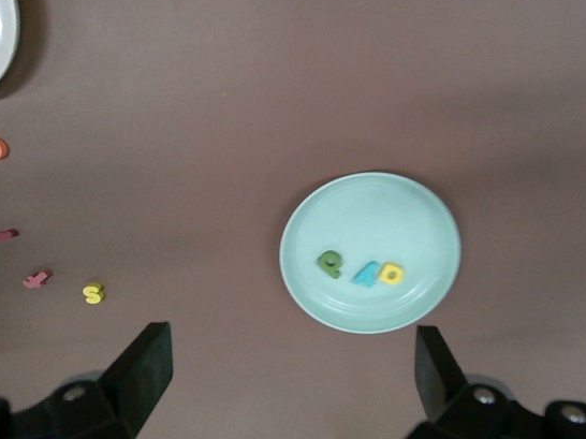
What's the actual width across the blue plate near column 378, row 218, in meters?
0.198
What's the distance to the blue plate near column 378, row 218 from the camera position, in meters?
0.467
